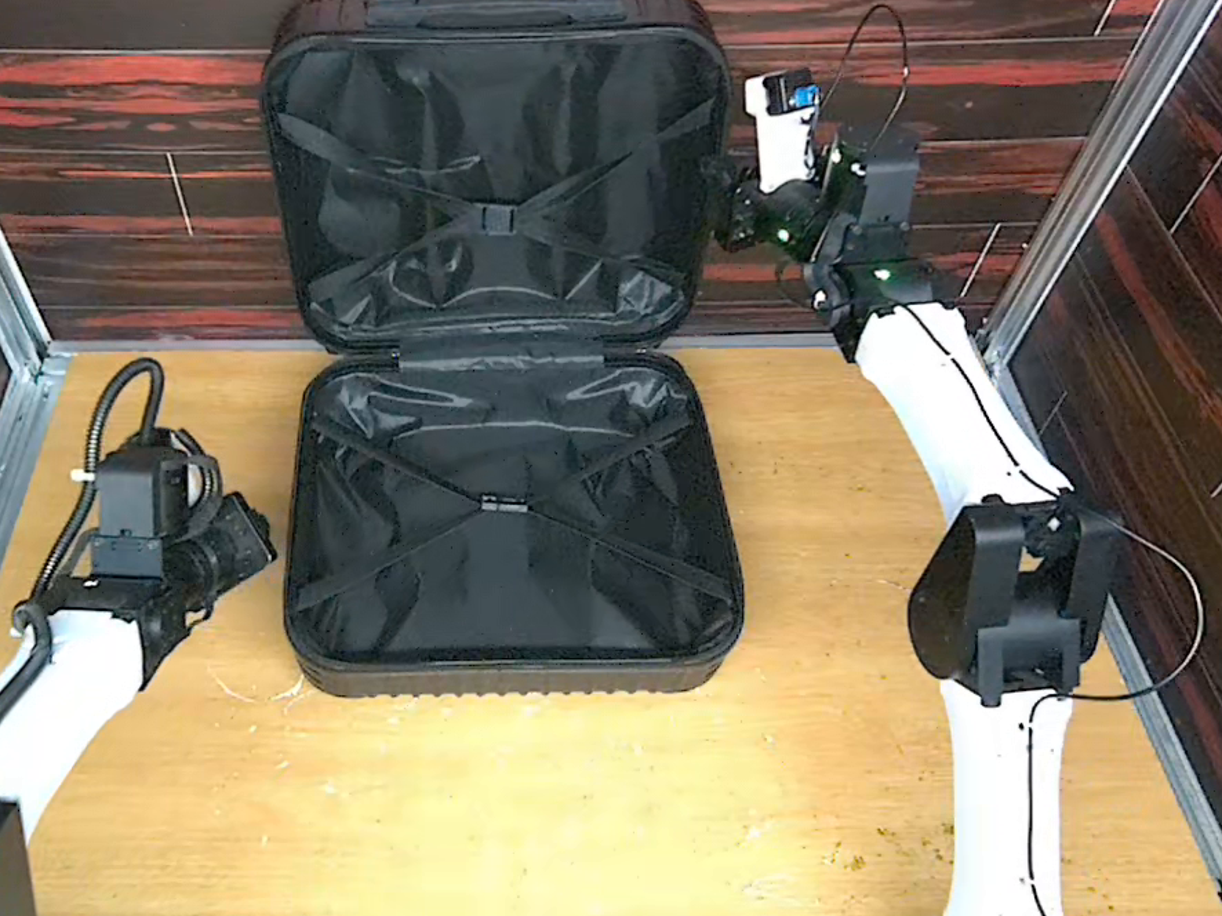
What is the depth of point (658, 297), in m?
1.095
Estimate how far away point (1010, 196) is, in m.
1.095
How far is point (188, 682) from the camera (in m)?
0.954
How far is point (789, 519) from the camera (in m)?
1.076
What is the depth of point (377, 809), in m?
0.882
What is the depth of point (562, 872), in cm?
84.9
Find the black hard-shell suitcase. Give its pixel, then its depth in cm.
(497, 204), 97.8 cm
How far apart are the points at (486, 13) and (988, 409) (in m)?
0.504
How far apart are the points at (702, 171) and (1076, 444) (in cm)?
54.9
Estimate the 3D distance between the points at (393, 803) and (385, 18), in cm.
67.6
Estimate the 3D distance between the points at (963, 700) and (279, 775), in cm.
56.2
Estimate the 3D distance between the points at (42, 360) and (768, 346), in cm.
88.3
